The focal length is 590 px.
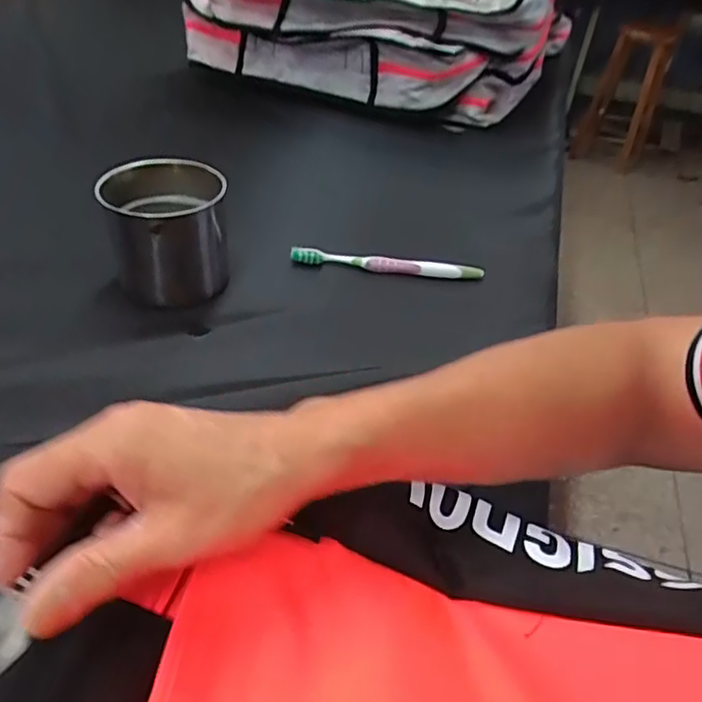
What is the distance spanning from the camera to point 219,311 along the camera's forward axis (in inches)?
20.96

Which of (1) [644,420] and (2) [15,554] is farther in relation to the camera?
(1) [644,420]

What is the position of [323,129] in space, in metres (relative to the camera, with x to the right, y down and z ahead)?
(-0.045, -0.364, 0.970)

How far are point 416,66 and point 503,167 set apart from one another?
204 mm

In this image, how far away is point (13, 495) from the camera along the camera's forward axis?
0.730ft

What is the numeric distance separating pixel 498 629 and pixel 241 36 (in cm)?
94.5

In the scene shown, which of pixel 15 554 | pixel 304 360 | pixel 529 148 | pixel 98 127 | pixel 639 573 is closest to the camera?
pixel 15 554

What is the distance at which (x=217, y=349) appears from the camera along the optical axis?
481 millimetres

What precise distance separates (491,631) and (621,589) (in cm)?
7.0

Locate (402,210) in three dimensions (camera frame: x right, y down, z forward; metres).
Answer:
(0.099, -0.270, 1.133)

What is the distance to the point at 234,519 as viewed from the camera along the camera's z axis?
236 mm

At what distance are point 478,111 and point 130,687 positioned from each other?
898 millimetres

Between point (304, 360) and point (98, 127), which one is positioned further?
point (98, 127)

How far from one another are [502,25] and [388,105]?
204 mm

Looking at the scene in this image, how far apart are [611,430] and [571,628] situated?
108 mm

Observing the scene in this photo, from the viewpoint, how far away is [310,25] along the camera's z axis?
986 mm

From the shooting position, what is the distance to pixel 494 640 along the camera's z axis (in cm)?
28.8

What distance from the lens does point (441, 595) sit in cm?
31.2

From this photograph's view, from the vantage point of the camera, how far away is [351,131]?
3.113 ft

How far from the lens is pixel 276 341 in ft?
1.64

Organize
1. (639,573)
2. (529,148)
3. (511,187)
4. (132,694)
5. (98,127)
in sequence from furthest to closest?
1. (511,187)
2. (529,148)
3. (98,127)
4. (639,573)
5. (132,694)

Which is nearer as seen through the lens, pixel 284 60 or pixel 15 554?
pixel 15 554

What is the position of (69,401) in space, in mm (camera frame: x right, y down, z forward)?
(-203, 36, 424)
